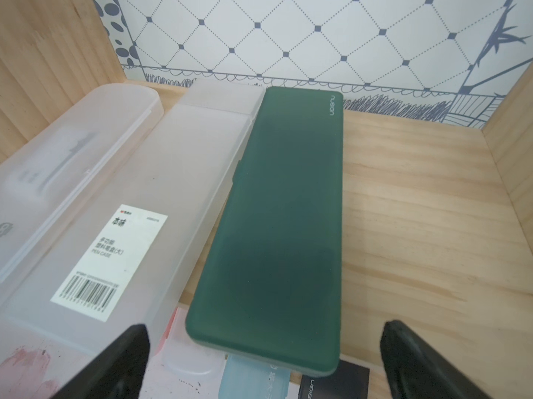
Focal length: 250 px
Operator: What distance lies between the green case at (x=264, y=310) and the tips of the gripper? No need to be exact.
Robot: 2 cm.
